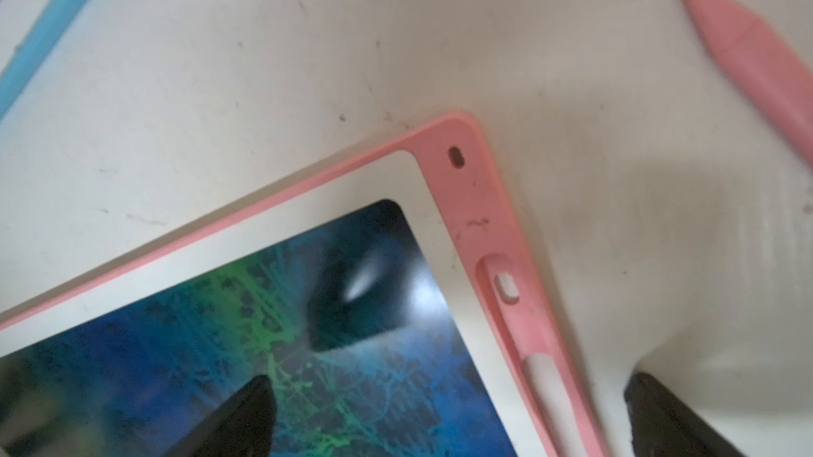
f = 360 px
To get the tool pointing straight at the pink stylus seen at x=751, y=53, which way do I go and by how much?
right 0.058 metres; up 0.081 metres

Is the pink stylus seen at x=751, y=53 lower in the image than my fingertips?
no

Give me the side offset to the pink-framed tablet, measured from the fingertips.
left 0.031 metres

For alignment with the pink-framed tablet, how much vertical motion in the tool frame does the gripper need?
up 0.022 metres

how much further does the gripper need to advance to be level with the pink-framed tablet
approx. 0.016 metres

